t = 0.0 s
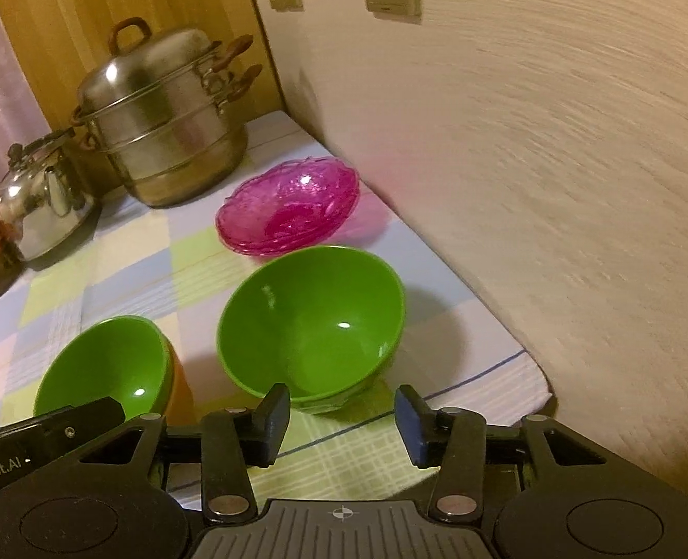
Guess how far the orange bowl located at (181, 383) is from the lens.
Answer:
279 mm
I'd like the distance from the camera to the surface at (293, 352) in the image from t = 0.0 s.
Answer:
339 mm
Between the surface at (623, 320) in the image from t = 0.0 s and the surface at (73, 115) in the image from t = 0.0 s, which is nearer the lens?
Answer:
The surface at (623, 320) in the image from t = 0.0 s
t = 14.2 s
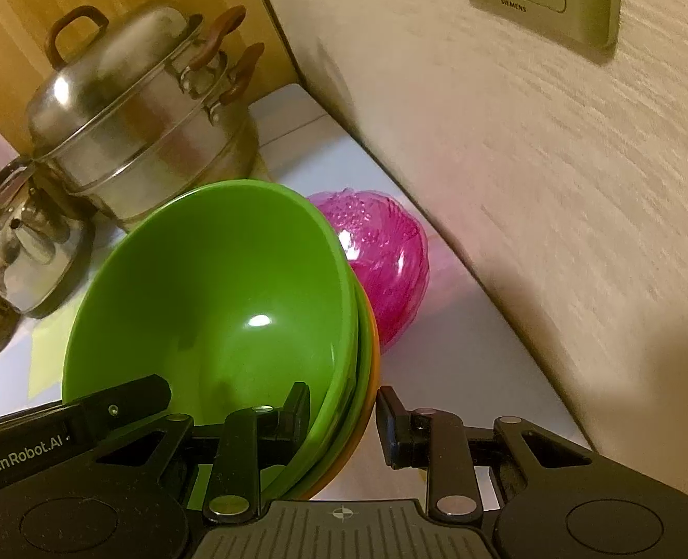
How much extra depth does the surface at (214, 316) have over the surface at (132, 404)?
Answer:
60 mm
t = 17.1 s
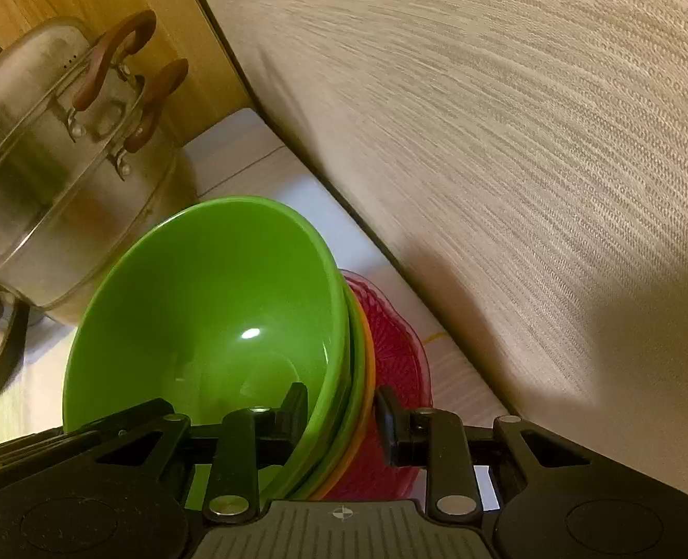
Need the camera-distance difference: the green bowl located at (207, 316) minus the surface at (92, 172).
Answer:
-75 mm
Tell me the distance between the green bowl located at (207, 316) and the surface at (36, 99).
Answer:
235 mm
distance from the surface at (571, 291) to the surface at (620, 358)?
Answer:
29 mm
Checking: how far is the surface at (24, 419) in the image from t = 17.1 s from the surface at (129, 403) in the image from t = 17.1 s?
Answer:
360 mm
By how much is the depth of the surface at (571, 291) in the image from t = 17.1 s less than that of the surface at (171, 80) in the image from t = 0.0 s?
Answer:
365 mm
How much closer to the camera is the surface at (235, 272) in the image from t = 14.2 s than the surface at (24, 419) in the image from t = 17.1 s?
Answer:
157 mm
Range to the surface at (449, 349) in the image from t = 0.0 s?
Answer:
328 mm
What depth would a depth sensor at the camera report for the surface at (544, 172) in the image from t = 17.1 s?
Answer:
97 mm
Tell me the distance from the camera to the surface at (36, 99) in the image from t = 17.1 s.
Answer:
205 mm
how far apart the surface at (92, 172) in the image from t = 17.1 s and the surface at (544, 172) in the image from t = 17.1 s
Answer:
319 mm
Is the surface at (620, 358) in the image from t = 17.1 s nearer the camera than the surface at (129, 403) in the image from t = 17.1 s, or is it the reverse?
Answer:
The surface at (620, 358) in the image from t = 17.1 s
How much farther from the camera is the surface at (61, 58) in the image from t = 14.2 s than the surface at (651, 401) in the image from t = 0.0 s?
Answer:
128 mm
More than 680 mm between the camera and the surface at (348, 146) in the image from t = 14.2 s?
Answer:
No
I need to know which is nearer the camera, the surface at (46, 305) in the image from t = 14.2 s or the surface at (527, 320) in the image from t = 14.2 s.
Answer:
The surface at (527, 320) in the image from t = 14.2 s
